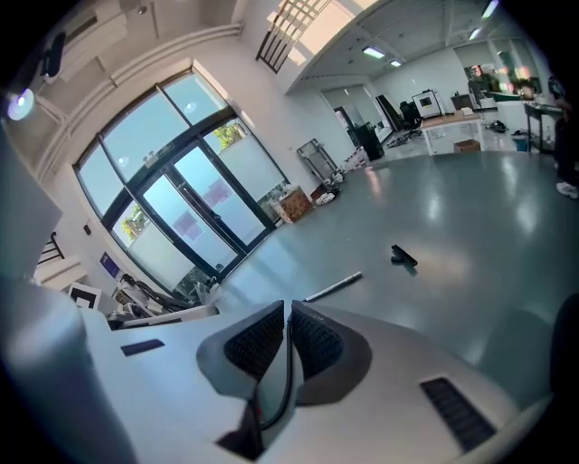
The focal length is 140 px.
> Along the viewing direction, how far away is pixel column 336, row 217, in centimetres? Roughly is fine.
181
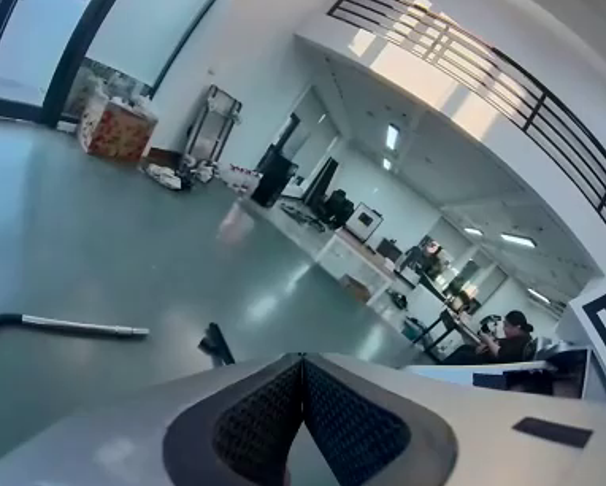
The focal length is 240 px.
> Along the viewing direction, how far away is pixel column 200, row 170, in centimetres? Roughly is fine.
283
